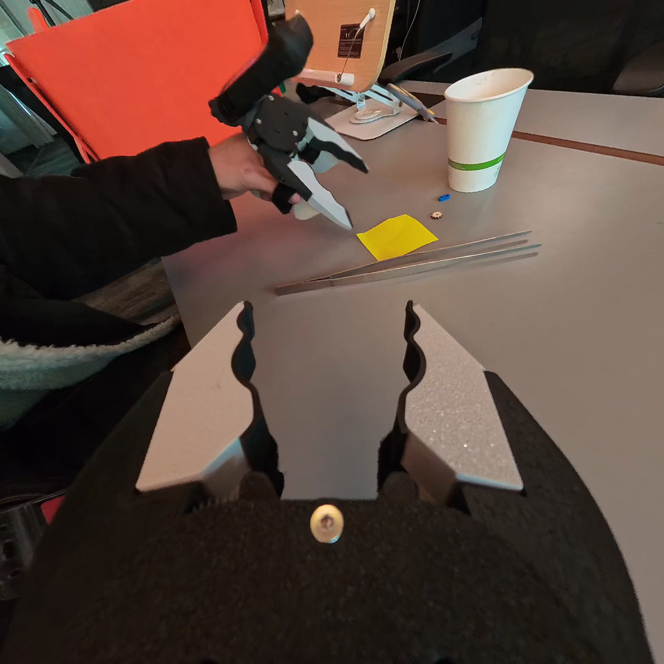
distance camera point <574, 430>

Around 0.195 m.

What depth would a depth sensor at the camera report for point <299, 569>?

It's roughly 0.044 m from the lens.

I'd like the distance from the camera to point <296, 124>.

Roughly 0.319 m.

Please compute the straight-line distance between point <296, 124> and point <299, 569>.

0.390 m or so.

